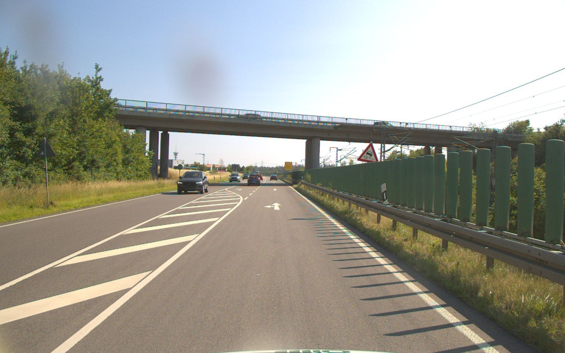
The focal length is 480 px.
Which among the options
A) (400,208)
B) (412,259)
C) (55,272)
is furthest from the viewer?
(400,208)

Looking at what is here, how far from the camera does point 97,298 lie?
5784 millimetres

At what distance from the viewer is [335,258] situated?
874 centimetres

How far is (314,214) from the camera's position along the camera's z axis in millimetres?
18061

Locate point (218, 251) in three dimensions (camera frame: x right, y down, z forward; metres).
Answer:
(-1.33, 1.45, 9.24)

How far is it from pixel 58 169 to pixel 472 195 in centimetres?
2812

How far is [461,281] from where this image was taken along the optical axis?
6.66 metres

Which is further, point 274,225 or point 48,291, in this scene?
point 274,225

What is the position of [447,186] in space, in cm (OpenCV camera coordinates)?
(314, 24, 929)

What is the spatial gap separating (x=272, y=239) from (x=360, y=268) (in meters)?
3.56

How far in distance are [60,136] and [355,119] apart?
159 feet

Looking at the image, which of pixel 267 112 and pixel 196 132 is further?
pixel 196 132

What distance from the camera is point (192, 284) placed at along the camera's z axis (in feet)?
21.5

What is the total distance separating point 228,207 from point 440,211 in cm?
1297

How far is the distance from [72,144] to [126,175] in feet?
58.5

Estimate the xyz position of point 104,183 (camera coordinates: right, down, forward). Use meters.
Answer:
(-13.99, 0.69, 36.39)

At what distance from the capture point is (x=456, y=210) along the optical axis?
8996 millimetres

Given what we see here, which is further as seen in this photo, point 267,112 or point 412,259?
point 267,112

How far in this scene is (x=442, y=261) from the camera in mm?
7895

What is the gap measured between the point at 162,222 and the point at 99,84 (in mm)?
30992

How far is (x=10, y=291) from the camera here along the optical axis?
601 cm

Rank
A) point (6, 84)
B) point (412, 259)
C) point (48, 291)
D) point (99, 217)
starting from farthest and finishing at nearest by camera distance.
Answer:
point (6, 84) → point (99, 217) → point (412, 259) → point (48, 291)

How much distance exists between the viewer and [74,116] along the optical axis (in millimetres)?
32529
